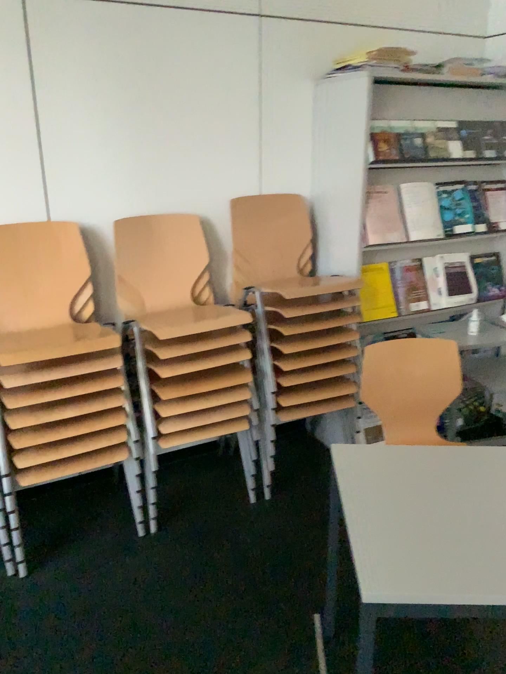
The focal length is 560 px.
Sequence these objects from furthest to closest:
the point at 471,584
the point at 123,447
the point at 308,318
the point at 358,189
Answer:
1. the point at 358,189
2. the point at 308,318
3. the point at 123,447
4. the point at 471,584

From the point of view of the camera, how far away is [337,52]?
271 cm

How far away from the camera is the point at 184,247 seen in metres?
2.55

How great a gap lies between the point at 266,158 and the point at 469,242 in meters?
1.14

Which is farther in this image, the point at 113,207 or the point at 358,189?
the point at 358,189

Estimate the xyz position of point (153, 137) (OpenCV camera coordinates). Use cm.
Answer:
(-43, -84, 245)

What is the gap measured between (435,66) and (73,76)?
1.68 metres

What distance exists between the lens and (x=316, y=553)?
228cm

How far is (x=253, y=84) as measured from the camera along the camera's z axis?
2582 millimetres

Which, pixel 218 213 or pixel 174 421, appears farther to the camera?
pixel 218 213

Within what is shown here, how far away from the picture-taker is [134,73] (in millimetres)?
2334

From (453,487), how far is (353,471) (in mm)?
266

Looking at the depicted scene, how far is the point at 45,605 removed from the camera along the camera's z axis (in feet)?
6.70

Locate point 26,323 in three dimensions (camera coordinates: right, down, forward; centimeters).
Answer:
(-91, -2, 227)

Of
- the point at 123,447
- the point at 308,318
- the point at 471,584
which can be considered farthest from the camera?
the point at 308,318

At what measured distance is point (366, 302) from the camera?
8.95 feet

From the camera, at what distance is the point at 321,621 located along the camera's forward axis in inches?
75.9

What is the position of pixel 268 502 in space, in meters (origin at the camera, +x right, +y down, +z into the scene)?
(0.08, 0.81, 2.61)

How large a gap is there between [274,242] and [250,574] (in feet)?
4.92

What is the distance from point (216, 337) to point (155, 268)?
0.48 m

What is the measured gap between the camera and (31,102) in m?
2.20

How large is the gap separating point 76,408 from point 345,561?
45.2 inches
